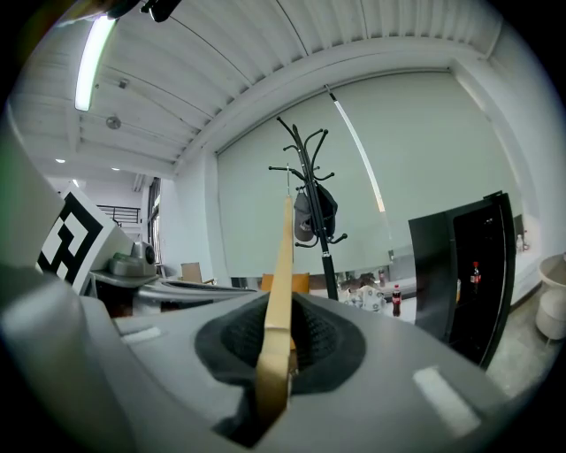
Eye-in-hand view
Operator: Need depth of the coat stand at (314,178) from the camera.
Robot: Its depth is about 652 mm.
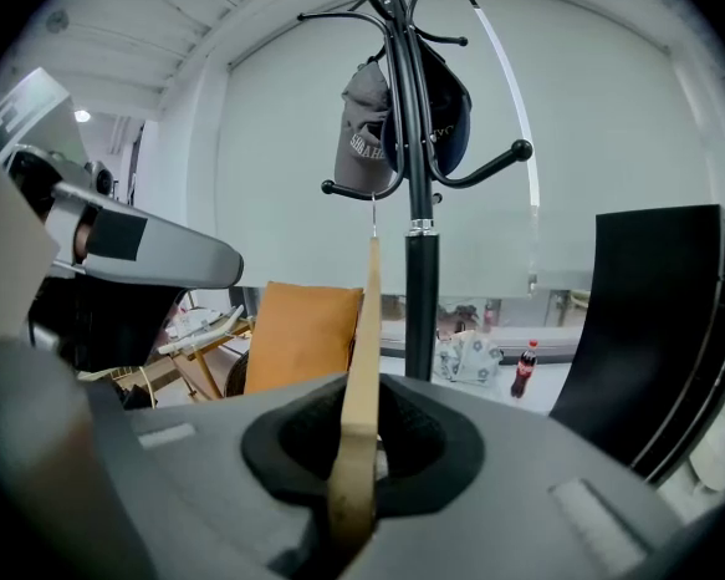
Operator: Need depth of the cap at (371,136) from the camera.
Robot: Its depth is about 242 mm.
